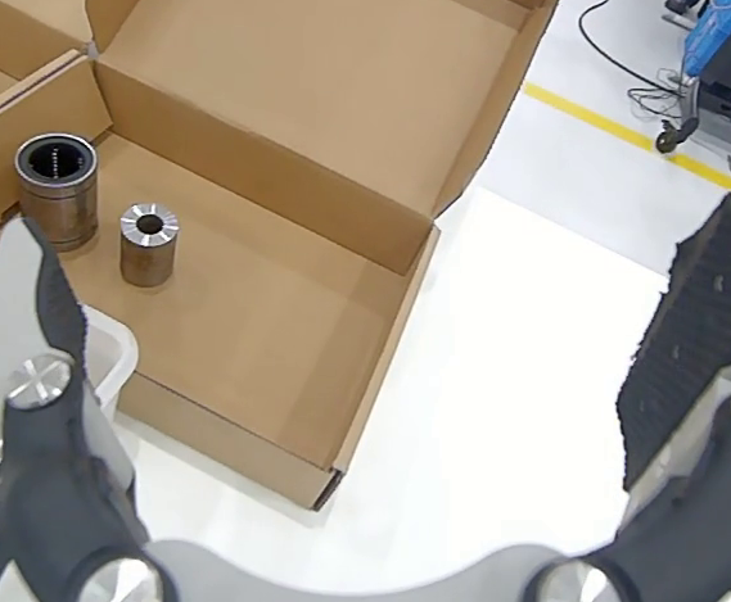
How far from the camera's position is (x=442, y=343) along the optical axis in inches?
19.52

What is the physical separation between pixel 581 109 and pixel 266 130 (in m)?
1.693

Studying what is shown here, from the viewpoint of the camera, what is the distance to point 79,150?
1.363ft

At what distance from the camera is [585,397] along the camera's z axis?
499 millimetres

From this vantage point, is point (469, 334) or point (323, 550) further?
point (469, 334)

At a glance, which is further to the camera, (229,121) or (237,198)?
(237,198)

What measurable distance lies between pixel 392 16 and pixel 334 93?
8.3cm

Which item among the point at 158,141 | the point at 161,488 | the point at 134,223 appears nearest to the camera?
the point at 161,488

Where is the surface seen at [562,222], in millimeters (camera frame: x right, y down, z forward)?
(494, -196, 1541)

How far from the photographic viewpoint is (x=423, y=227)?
0.470 metres

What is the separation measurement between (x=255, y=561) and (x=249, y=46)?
36.1 centimetres

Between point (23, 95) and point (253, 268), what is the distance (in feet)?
0.684

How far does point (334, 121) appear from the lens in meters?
0.467

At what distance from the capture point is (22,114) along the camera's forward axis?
42.8 centimetres

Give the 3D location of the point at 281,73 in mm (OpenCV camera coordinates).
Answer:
(-69, -179, 469)

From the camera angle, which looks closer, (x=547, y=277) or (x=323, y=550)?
(x=323, y=550)

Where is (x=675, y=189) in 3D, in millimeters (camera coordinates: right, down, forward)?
(919, -325, 1767)

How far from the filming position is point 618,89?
2.046 m

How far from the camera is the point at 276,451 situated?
35.6cm

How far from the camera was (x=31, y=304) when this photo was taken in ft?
0.320

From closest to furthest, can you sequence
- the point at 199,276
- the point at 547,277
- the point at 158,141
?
the point at 199,276, the point at 158,141, the point at 547,277

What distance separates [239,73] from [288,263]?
15.6 centimetres

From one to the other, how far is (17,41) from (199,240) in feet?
0.796
